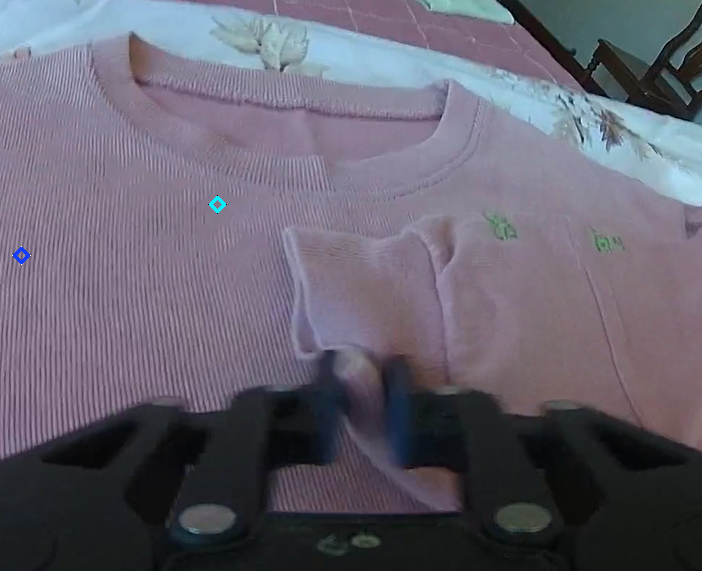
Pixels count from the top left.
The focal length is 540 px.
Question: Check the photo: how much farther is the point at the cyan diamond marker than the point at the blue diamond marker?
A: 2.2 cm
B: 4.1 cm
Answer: B

